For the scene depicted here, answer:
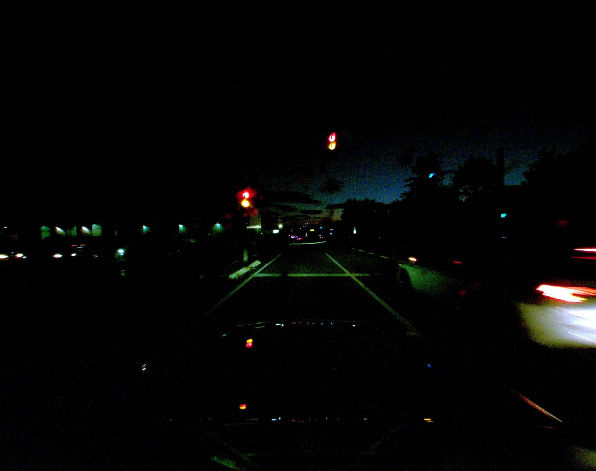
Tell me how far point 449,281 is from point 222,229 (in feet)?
227

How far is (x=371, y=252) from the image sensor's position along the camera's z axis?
18.4 m

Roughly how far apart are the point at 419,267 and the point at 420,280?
29 centimetres

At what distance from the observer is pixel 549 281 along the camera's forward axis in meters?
2.51

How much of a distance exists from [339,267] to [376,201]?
59.7 m

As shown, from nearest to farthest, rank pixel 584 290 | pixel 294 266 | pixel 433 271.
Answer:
pixel 584 290 < pixel 433 271 < pixel 294 266

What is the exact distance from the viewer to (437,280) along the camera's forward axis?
4.22 meters

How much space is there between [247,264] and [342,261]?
212 inches

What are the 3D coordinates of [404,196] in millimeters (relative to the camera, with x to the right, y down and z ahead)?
(15797, -5764, 34583)

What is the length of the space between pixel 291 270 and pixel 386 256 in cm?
834

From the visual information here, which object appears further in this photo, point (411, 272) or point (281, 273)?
point (281, 273)

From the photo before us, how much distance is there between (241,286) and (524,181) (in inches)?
959

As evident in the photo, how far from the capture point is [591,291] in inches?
91.7

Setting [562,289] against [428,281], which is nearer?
[562,289]

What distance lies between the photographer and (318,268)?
9.90m

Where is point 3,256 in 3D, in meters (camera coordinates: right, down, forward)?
(-29.47, 2.19, 21.99)

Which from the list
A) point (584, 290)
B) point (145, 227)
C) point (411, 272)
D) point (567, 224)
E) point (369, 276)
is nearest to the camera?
point (584, 290)

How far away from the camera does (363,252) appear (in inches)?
725

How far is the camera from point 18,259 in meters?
22.6

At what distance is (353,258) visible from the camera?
14137mm

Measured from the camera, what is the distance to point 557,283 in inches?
96.9

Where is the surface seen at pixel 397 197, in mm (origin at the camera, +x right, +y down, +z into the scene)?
(15427, -5938, 36223)

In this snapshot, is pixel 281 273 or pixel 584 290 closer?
pixel 584 290
